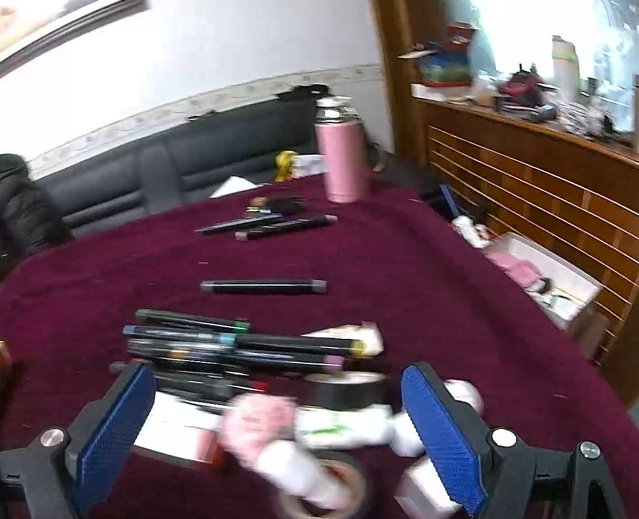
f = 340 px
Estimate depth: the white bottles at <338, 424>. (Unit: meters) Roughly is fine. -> Around 0.20 metres
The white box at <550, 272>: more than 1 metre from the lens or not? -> No
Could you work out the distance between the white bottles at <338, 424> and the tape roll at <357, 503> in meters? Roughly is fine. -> Around 0.05 metres
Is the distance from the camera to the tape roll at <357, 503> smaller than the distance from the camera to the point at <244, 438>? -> Yes
